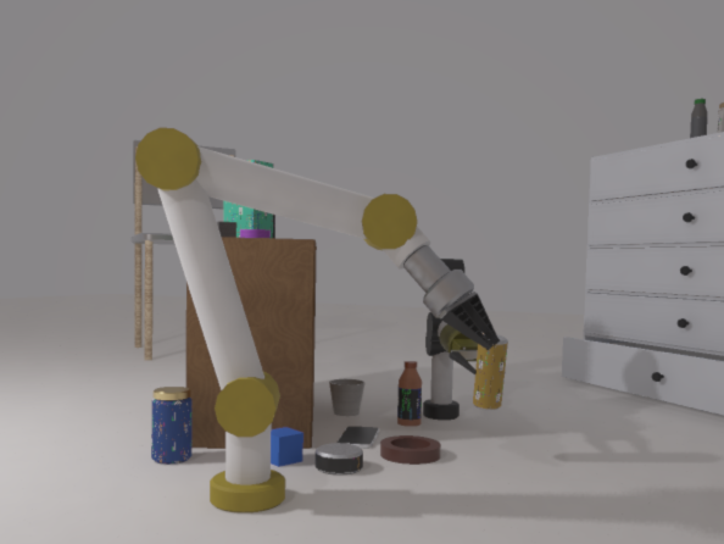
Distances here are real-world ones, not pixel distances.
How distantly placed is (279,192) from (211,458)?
531 mm

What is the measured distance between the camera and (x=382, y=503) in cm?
99.9

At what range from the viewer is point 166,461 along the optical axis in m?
1.16

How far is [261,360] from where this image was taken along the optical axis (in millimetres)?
1282

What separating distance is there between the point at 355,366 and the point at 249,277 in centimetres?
115.9

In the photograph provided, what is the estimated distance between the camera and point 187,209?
37.70 inches

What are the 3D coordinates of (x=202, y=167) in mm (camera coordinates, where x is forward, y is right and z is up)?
(968, -228, 149)

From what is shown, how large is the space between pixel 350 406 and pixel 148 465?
0.54m

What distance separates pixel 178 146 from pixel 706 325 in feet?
4.87

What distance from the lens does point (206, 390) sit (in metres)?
1.28

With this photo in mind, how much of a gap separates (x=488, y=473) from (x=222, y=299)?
1.839 ft

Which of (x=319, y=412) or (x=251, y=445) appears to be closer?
(x=251, y=445)

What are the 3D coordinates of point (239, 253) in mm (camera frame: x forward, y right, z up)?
(1277, -233, 36)

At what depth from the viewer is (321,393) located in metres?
1.86

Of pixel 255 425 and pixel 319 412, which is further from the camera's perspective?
pixel 319 412

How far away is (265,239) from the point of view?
1.28m

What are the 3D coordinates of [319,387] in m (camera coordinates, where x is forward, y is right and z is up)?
(1.953, -0.124, -0.339)

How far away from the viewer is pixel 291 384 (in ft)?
4.22

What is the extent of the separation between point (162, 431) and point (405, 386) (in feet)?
1.83

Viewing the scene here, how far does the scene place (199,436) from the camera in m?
1.28
